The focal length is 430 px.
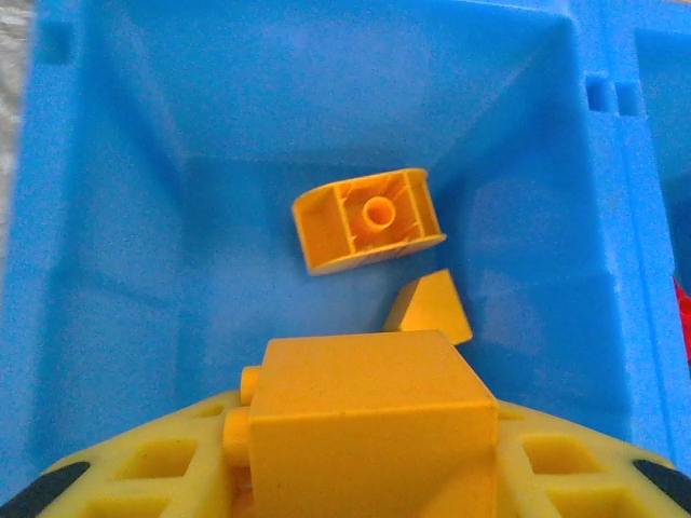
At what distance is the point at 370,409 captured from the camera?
60 millimetres

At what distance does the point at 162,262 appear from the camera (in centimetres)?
17.1

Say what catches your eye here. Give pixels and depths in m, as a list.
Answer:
- little orange wedge [429, 310]: 0.180 m
- square orange brick [367, 405]: 0.061 m
- curved orange brick [367, 219]: 0.176 m

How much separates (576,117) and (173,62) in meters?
0.130

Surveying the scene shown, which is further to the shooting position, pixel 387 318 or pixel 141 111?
pixel 387 318

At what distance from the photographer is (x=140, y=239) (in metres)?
0.147

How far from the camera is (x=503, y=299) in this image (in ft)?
0.526

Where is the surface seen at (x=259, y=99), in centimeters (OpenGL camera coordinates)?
(-3.5, 6.2, -16.4)

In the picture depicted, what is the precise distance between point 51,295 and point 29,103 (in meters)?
0.046

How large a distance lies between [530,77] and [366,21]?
0.193 feet

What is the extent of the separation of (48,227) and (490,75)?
0.468ft

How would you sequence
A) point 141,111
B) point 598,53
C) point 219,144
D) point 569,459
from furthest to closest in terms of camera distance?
point 219,144 → point 141,111 → point 598,53 → point 569,459

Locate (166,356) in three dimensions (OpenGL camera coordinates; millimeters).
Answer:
(-76, -40, -175)

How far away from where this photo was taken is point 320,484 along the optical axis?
2.40 inches

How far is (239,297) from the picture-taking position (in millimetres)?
195

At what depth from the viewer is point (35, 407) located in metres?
0.088

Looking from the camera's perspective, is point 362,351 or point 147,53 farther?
point 147,53

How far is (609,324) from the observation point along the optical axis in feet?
0.363
